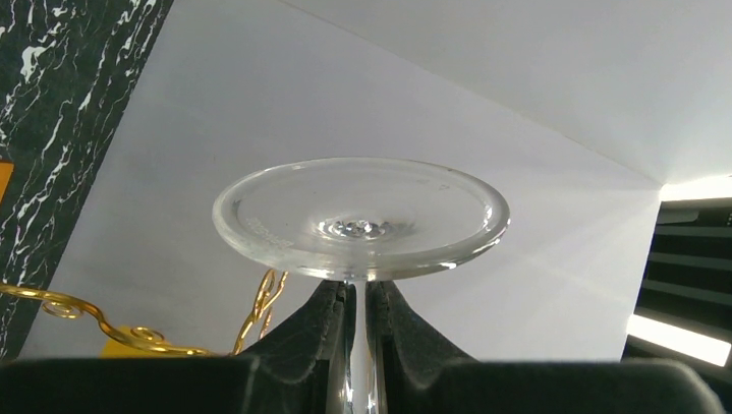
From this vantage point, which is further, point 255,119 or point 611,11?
point 255,119

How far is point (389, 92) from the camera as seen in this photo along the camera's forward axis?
80.1 centimetres

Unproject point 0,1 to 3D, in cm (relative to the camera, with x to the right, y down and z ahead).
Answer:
(-33.4, -18.8, 40.6)

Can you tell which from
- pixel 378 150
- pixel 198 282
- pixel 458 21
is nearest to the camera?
pixel 458 21

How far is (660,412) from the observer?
31 millimetres

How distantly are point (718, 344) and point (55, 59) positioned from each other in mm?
2948

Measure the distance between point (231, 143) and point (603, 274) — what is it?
71.2 centimetres

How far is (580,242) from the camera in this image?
2.671ft

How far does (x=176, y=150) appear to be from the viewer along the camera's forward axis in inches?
29.09

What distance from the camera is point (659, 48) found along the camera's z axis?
1.910 feet

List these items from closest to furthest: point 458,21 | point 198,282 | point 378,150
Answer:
1. point 458,21
2. point 198,282
3. point 378,150

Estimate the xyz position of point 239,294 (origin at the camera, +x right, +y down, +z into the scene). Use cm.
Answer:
(-21.2, 14.7, 73.5)

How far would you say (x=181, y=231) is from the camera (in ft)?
2.40

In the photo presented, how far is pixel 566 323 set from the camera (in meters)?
0.79

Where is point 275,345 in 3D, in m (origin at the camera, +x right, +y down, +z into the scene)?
(-0.017, 0.026, 0.081)

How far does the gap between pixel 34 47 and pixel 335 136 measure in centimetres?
43.4

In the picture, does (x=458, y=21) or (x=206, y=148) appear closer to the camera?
(x=458, y=21)

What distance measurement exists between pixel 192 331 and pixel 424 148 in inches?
19.98

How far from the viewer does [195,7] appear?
0.76 m

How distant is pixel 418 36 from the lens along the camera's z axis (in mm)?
734

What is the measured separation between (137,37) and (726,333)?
2899 millimetres

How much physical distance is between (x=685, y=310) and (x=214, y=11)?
2.91m
